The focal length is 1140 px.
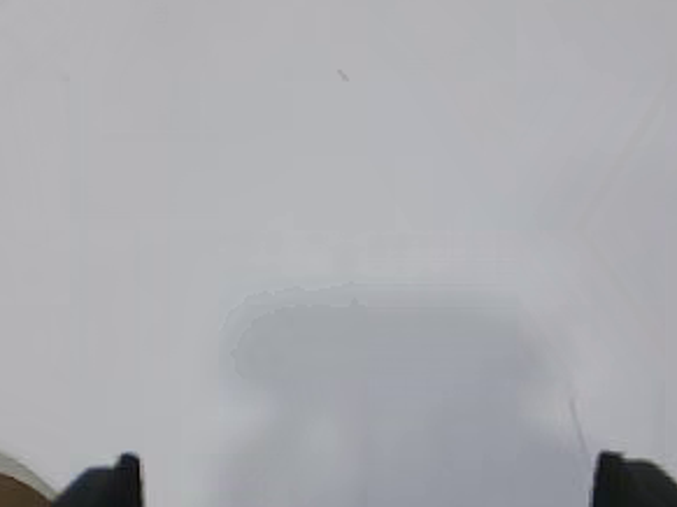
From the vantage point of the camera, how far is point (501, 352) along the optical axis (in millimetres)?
372

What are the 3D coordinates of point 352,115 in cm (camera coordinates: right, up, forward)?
(0.5, 5.3, 44.0)

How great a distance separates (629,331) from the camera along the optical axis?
14.83 inches

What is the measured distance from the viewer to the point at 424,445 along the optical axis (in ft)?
1.156

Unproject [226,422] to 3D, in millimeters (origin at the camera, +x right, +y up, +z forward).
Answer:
(-35, -53, 359)

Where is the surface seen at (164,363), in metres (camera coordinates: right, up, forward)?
(-0.057, -0.036, 0.372)

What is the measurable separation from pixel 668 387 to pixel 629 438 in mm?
24

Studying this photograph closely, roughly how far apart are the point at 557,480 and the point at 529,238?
0.094 m

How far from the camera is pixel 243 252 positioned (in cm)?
40.0

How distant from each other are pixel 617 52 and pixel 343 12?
0.371 feet

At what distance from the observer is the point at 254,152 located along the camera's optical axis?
16.88 inches

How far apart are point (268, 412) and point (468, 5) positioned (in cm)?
20.8

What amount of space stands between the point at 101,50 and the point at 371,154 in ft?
0.398

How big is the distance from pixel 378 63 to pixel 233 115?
0.204ft

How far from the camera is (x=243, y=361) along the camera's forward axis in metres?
0.372

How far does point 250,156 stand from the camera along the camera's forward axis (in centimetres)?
42.7

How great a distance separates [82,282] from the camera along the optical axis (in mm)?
393

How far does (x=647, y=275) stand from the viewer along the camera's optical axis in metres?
0.390
